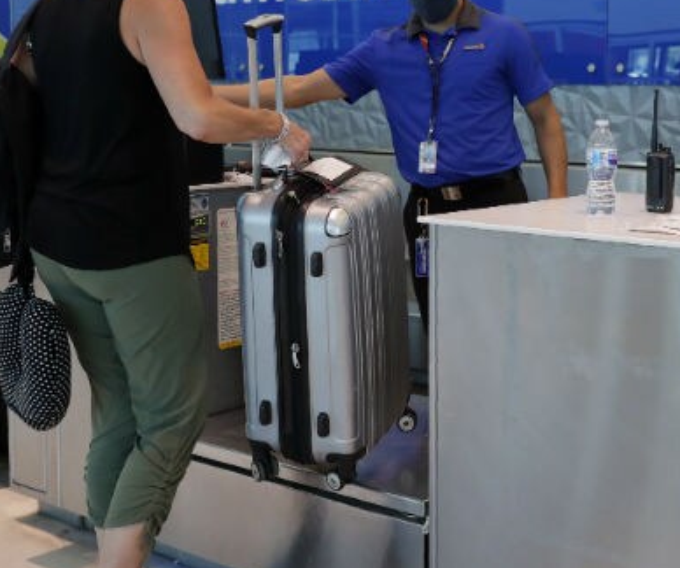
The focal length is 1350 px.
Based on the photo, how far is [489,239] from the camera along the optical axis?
2.62 meters

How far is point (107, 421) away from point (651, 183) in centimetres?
122

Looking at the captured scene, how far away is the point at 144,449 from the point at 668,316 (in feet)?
3.47

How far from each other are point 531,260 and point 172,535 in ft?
4.35

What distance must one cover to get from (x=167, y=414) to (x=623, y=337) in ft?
2.97

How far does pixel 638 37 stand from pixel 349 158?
105 cm

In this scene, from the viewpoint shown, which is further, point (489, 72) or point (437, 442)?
point (489, 72)

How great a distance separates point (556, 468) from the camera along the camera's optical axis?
257 cm

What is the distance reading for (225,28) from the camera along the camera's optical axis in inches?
184

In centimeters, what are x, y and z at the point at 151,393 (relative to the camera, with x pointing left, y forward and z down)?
(38, 268, 22)

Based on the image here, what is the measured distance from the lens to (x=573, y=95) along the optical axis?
380 cm

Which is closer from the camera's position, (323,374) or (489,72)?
(323,374)

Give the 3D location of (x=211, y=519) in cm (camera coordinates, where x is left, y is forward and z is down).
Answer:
(31, 329, 57)

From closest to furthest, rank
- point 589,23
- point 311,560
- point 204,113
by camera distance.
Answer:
point 204,113 → point 311,560 → point 589,23

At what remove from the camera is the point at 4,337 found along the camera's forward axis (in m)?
2.77

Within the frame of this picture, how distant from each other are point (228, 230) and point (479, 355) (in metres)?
1.24

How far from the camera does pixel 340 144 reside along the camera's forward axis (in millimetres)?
4366

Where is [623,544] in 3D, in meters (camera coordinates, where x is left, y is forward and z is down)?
(-0.52, 2.49, 0.48)

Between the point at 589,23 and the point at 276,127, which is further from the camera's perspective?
the point at 589,23

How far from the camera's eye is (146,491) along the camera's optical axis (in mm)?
2709

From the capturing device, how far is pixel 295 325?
2785mm

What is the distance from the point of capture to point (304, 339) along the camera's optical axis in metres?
2.78

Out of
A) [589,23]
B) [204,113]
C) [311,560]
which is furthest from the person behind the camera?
[589,23]
